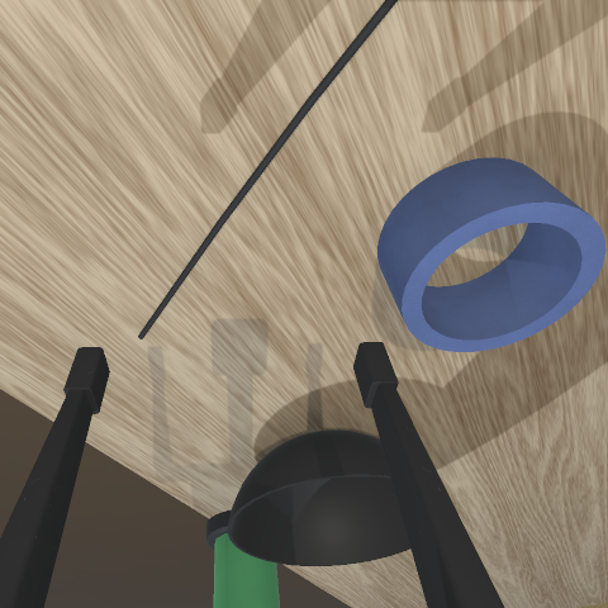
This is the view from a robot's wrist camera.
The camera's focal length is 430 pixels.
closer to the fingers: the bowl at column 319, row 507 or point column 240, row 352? point column 240, row 352
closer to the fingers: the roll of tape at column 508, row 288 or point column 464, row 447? roll of tape
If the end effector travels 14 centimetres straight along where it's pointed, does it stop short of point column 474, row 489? no
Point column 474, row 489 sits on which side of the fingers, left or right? right
